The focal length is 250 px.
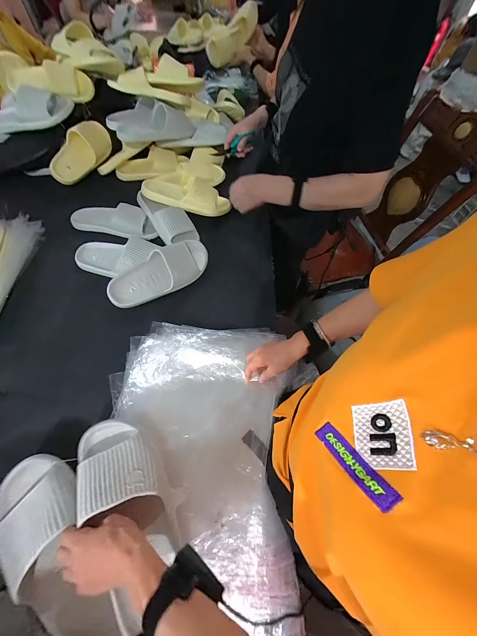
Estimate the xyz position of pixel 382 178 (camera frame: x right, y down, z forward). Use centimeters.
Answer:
(30.9, -29.9, 52.8)

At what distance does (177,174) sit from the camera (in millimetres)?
867

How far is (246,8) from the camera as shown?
1103 millimetres

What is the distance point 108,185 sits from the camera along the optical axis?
0.85 meters

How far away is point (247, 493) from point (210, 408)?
0.516 feet

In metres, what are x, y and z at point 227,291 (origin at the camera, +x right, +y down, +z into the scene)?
(-0.032, -0.074, 0.685)

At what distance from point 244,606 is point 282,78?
1.08 meters

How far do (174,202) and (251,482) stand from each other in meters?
0.73

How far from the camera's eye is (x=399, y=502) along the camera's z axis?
141 millimetres

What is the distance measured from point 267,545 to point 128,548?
21.9cm

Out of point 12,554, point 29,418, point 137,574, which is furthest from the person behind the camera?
point 29,418

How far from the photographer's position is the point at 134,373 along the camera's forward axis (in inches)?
19.20

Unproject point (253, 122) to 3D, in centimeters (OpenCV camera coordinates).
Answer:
(4.9, -62.9, 79.0)

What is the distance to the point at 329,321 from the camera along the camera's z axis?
1.401 feet

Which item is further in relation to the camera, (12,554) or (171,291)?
(171,291)

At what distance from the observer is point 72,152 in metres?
0.79

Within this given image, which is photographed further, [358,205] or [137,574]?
[358,205]

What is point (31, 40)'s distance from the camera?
1381 mm

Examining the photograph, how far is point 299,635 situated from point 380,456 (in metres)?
0.45

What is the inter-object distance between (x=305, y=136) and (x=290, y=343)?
0.56 metres

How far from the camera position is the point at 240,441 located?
1.533ft

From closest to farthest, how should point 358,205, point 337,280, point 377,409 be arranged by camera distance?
1. point 377,409
2. point 358,205
3. point 337,280

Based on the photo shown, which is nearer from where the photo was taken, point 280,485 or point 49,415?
point 280,485
